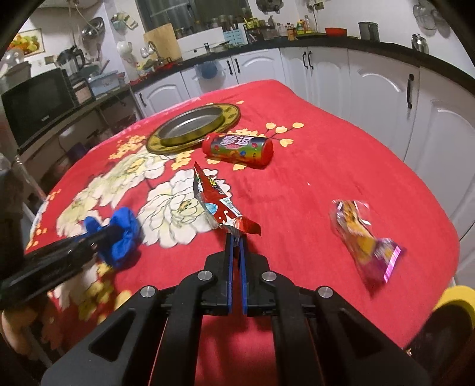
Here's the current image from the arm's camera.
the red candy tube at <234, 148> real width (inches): 1.3
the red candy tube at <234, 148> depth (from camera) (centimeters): 21.1
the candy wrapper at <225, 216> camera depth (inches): 5.0
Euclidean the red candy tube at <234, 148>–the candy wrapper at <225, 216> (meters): 0.109
